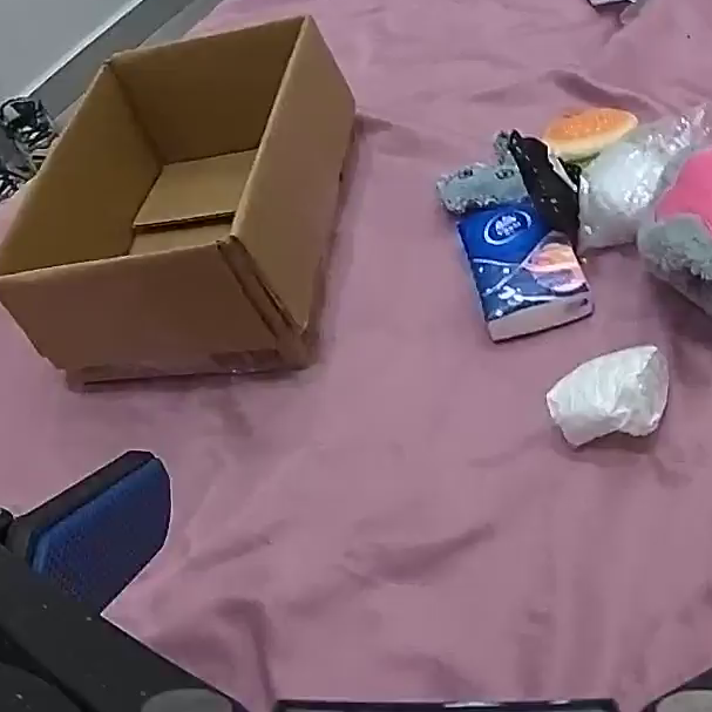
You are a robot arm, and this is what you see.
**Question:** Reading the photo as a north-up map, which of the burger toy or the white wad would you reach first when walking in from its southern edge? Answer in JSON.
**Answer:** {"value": "the white wad"}

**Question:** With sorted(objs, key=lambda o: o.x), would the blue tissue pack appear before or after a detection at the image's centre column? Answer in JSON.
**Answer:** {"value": "after"}

